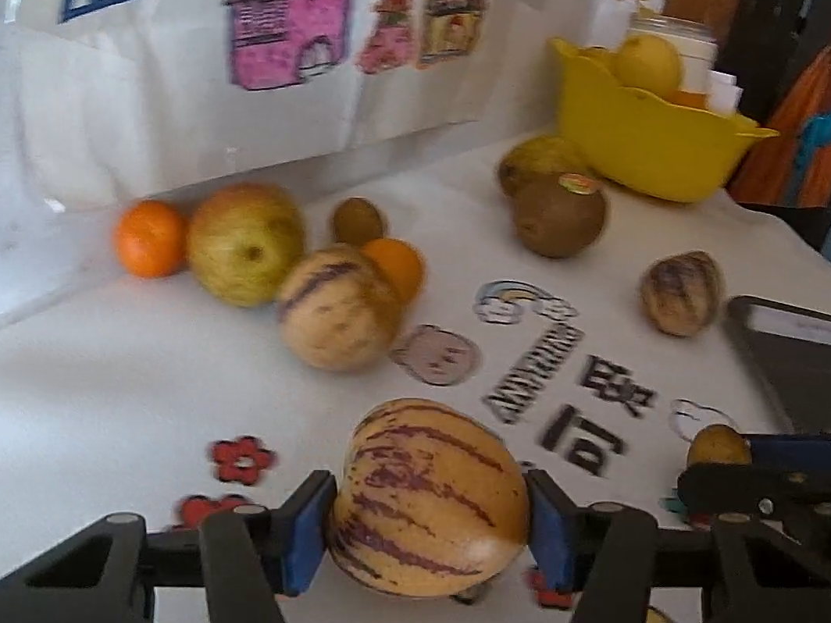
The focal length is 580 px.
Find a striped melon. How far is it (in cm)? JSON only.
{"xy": [432, 508], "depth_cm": 12.2}
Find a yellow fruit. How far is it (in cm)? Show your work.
Location: (341, 314)
Edges: (296, 266), (379, 358)
Size in pixels = sqrt((379 - 296)^2 + (358 - 266)^2) = 124 px
Physical size: about 4.4 cm
Depth = focal length * physical size / size in pixels = 580 * 4.4 / 124 = 20.6 cm
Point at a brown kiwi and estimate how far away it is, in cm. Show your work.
Location: (558, 211)
Edges: (556, 175), (566, 258)
Size in pixels = sqrt((566 - 556)^2 + (258 - 175)^2) = 84 px
Physical size: about 4.9 cm
Depth = focal length * physical size / size in pixels = 580 * 4.9 / 84 = 33.8 cm
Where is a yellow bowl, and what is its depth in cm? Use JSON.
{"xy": [671, 152], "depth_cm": 42.2}
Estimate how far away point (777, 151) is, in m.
0.85
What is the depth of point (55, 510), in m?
0.14
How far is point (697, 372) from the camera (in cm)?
28.2
